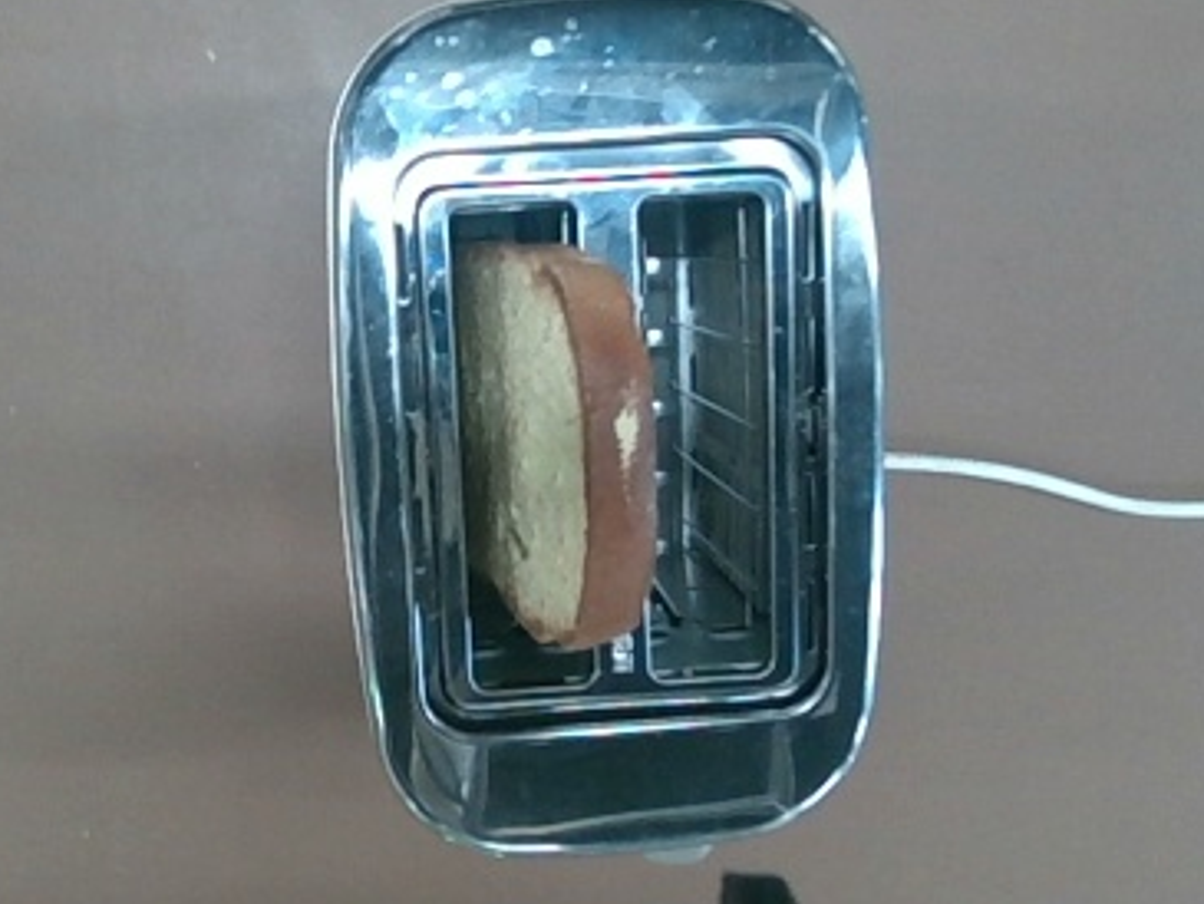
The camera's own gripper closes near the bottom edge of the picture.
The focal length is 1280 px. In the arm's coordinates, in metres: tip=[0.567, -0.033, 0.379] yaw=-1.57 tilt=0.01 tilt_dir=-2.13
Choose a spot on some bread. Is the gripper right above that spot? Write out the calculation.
Bread: pixel (555, 437)
Spot straight below the gripper: (386, 559)
Offset right in the picture ≈ 0.045 m
Offset up in the picture ≈ 0.039 m
Picture right, in the arm's axes = (cos(yaw), sin(yaw)) = (cos(-1.57), sin(-1.57)) = (0.001, -1.000)
Picture up, in the arm's axes = (-sin(yaw), cos(yaw)) = (1.000, 0.001)
Move = offset right × picture right + offset up × picture up = 0.045 × (0.001, -1.000) + 0.039 × (1.000, 0.001) = (0.039, -0.045) m
Target = tip + move = (0.567, -0.033) + (0.039, -0.045) = (0.606, -0.078) m
Length of the move = √(0.039² + (-0.045)²) = 0.060 m
Lined up (within 0.02 m)? 0.060 ≥ 0.02, so no
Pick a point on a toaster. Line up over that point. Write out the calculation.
Toaster: pixel (602, 41)
Spot straight below the gripper: (386, 559)
Offset right in the picture ≈ 0.060 m
Offset up in the picture ≈ 0.143 m
Picture right, in the arm's axes = (cos(yaw), sin(yaw)) = (cos(-1.57), sin(-1.57)) = (0.001, -1.000)
Picture up, in the arm's axes = (-sin(yaw), cos(yaw)) = (1.000, 0.001)
Move = offset right × picture right + offset up × picture up = 0.060 × (0.001, -1.000) + 0.143 × (1.000, 0.001) = (0.143, -0.060) m
Target = tip + move = (0.567, -0.033) + (0.143, -0.060) = (0.710, -0.093) m
Length of the move = √(0.143² + (-0.060)²) = 0.155 m
Lined up before moving (within 0.02 m)? 0.155 ≥ 0.02, so no
